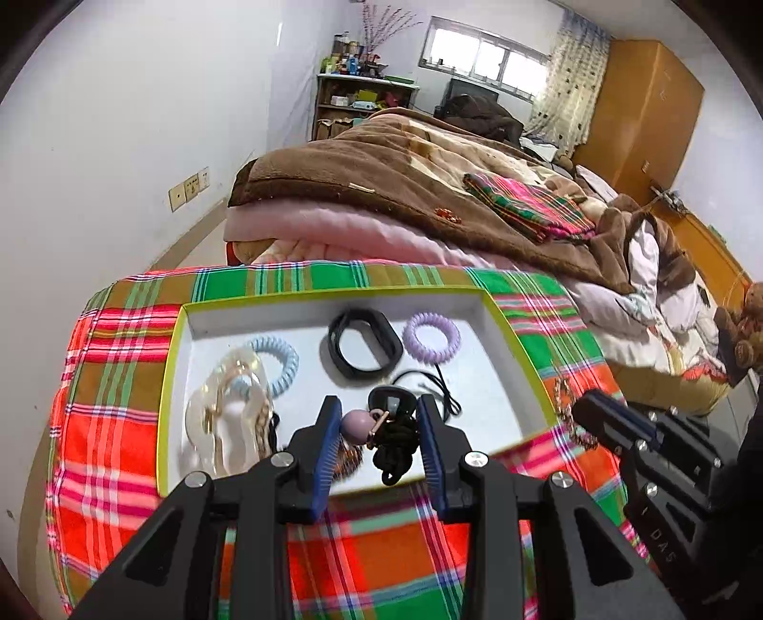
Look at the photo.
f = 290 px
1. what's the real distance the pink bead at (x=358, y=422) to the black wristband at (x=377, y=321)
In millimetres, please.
136 millimetres
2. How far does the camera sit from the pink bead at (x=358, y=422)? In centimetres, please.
11.2 centimetres
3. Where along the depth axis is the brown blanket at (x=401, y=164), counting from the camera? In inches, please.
21.7 inches
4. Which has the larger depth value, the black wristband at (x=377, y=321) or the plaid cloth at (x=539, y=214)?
The plaid cloth
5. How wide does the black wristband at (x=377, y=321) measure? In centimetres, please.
5.5 centimetres
